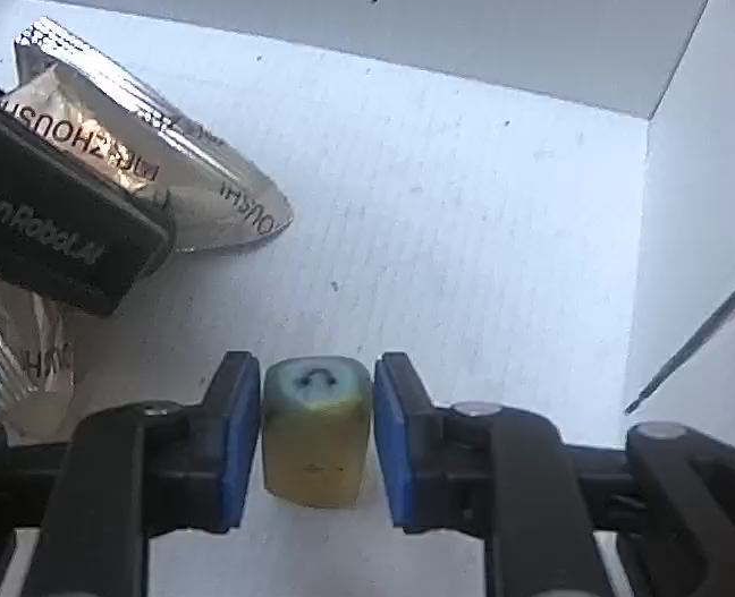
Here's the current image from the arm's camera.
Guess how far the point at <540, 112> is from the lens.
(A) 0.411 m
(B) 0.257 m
B

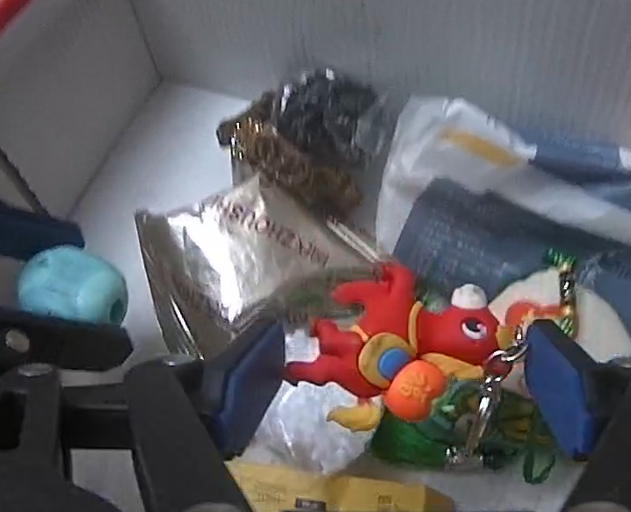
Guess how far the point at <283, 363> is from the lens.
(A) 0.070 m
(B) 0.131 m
B

